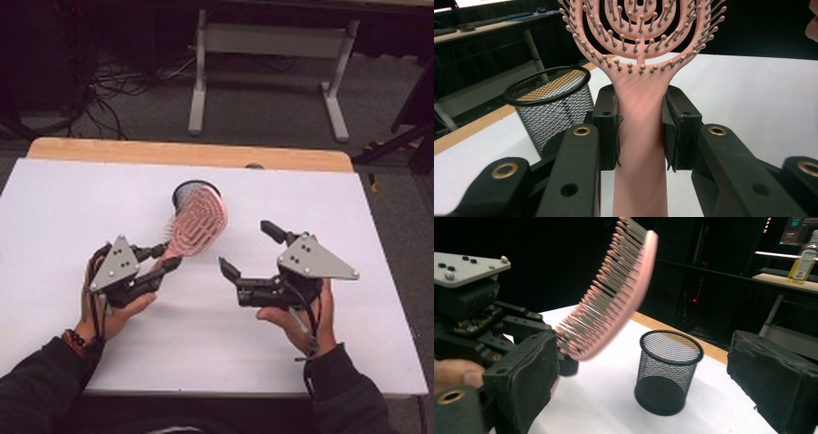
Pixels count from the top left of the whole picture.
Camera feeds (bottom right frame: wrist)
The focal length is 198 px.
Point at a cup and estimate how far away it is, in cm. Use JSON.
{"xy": [668, 370], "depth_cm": 25.2}
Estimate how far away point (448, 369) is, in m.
0.150
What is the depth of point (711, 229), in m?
1.761
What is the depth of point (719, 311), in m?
1.731
